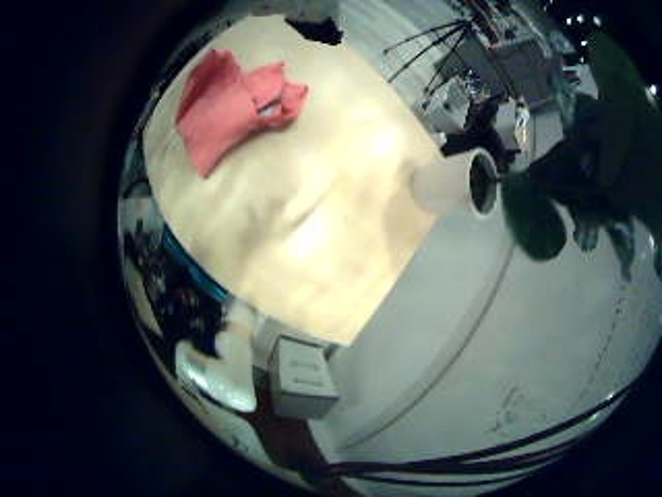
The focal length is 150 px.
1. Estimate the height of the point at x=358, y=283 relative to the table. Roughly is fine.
It's 0.00 metres up.
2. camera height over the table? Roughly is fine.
The camera is at 0.41 metres.
